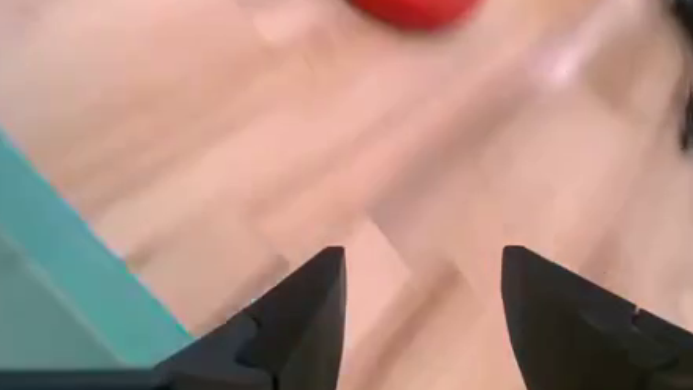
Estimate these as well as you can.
> Does the teal bin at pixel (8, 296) appear on the left or right relative to the tool tip? Tell me briefly.
Pretty sure it's left.
> Tell me whether the jaws would still fall short of the teal bin once pushed 10 cm along their axis. Answer yes or no.
no
> From the end effector's own viewpoint, up or down to point at the teal bin? Tell me briefly.
Down.
